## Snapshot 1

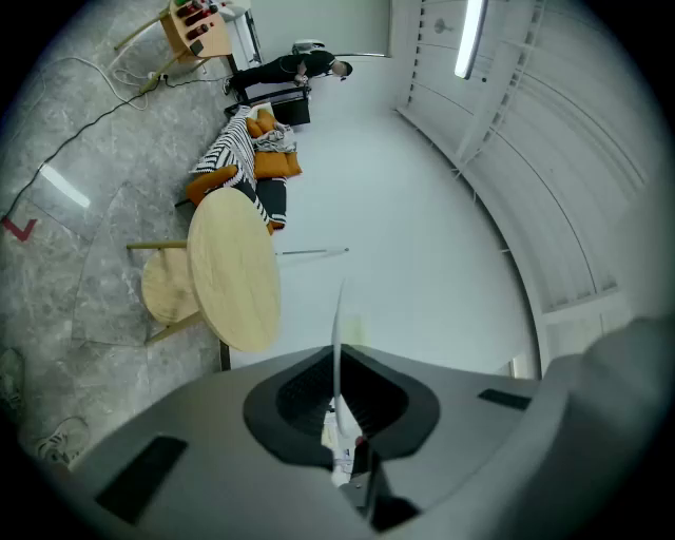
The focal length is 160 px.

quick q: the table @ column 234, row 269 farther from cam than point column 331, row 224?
no
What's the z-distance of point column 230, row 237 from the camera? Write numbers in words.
forty-two centimetres
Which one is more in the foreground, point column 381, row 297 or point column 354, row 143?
point column 381, row 297
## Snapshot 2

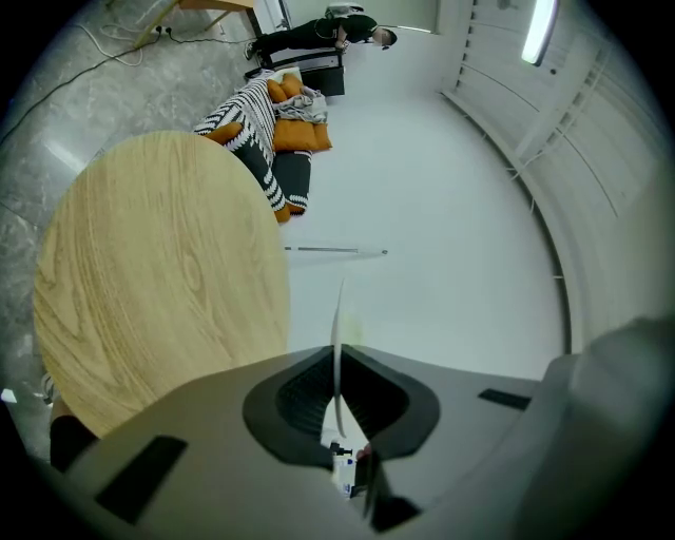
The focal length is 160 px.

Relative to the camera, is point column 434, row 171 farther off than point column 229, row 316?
yes
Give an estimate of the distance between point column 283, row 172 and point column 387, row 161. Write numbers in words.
eighty-two centimetres
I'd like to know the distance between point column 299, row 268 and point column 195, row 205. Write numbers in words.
seventy-five centimetres
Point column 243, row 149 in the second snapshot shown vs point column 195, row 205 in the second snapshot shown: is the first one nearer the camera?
no
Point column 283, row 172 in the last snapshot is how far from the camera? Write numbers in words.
one hundred two centimetres
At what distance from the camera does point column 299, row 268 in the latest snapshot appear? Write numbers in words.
ninety-three centimetres
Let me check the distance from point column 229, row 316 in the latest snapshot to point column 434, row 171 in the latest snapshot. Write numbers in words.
one hundred fifty-two centimetres
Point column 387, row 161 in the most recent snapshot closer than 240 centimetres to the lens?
yes
